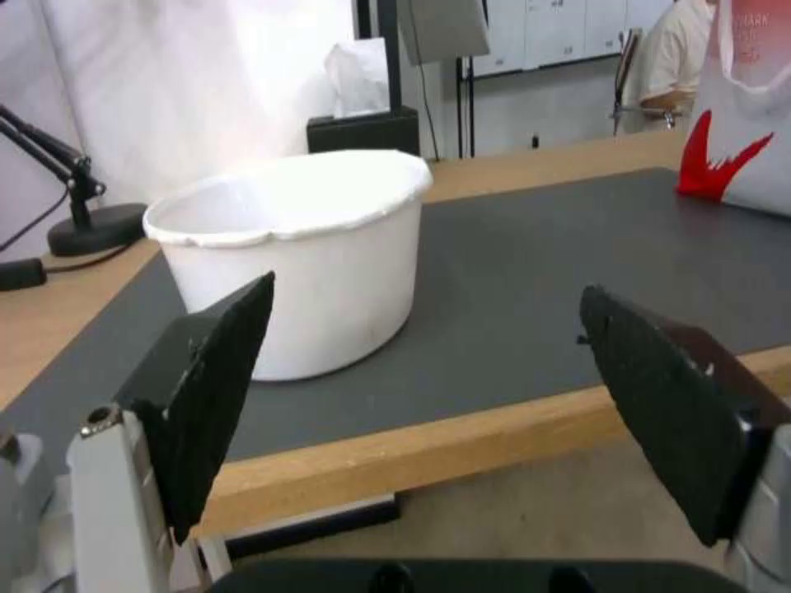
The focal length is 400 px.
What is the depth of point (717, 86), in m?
0.46
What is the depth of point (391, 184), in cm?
39.3
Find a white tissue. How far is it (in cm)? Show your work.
Position in the image: (355, 64)
Opposite edges: (330, 81), (386, 74)
Span in pixels = sqrt((386 - 330)^2 + (81 - 74)^2) = 56 px
Actual span: about 10.1 cm
Distance = focal length * actual span / span in pixels = 400 * 10.1 / 56 = 72.1 cm
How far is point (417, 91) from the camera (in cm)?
292.9
